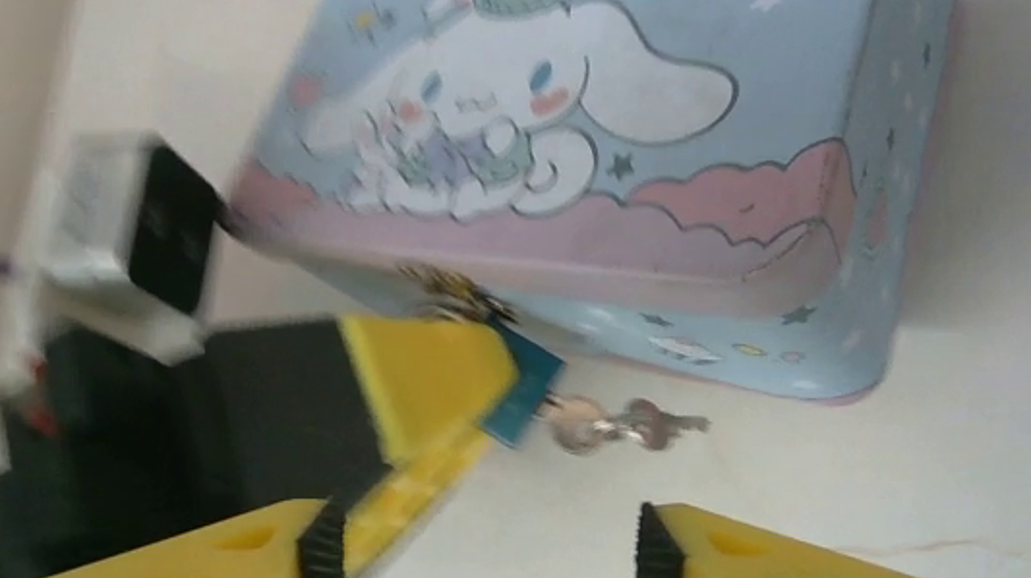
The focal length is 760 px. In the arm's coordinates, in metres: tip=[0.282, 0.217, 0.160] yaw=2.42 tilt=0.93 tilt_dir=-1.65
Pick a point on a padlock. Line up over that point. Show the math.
Padlock: at (523, 381)
Going straight down, the gripper lands at: (832, 489)
Error right in the picture ~ -0.047 m
Error up in the picture ~ 0.026 m
Picture right, in the arm's axes = (cos(yaw), sin(yaw)) = (cos(2.42), sin(2.42)) = (-0.751, 0.661)
Picture up, in the arm's axes = (-sin(yaw), cos(yaw)) = (-0.661, -0.751)
Move = error right * picture right + error up * picture up = -0.047 * (-0.751, 0.661) + 0.026 * (-0.661, -0.751) = (0.018, -0.051) m
New position = tip + move = (0.282, 0.217) + (0.018, -0.051) = (0.300, 0.166) m
Length of the move = sqrt(0.018**2 + (-0.051)**2) = 0.054 m
Lined up before moving (within 0.02 m)? 0.054 >= 0.02, so no
